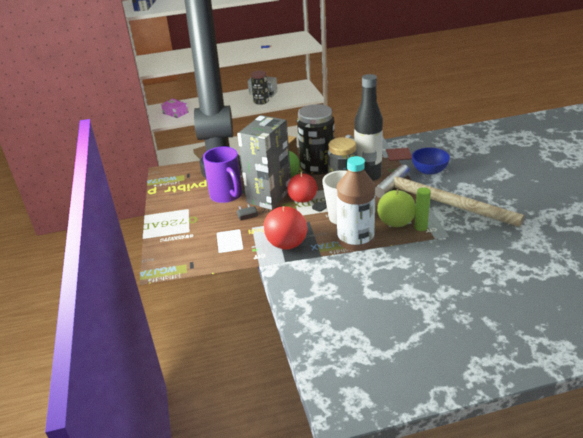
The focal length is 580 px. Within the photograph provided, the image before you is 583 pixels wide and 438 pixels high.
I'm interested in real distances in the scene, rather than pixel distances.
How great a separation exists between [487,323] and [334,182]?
412 mm

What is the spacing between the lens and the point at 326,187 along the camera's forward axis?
1.12m

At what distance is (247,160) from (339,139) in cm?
21.2

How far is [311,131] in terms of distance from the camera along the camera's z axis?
126.0 centimetres

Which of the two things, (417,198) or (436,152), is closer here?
(417,198)

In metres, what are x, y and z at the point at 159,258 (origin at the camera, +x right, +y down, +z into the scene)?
(-0.252, 0.076, 1.108)

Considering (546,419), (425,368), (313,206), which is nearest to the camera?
(425,368)

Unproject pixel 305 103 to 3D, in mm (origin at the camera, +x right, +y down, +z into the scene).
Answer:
(68, -553, 2768)

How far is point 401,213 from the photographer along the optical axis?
3.609ft

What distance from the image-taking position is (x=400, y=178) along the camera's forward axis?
1243 millimetres

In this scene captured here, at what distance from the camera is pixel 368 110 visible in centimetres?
120.3

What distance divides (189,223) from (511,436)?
3.432 ft

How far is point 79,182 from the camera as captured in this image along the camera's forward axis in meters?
1.03

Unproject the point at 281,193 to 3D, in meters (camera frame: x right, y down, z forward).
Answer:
(-0.021, -0.054, 1.245)

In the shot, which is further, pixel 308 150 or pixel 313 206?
pixel 308 150

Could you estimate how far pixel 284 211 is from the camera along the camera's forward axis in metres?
1.08

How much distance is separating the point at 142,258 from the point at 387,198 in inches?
19.10

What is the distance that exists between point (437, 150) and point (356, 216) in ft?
1.25

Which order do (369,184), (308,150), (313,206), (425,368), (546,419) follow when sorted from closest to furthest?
(425,368) < (369,184) < (313,206) < (308,150) < (546,419)

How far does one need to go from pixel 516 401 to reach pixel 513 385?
2.4 cm

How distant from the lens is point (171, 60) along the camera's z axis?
2.63 m

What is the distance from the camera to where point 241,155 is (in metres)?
1.18

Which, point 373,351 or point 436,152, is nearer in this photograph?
point 373,351
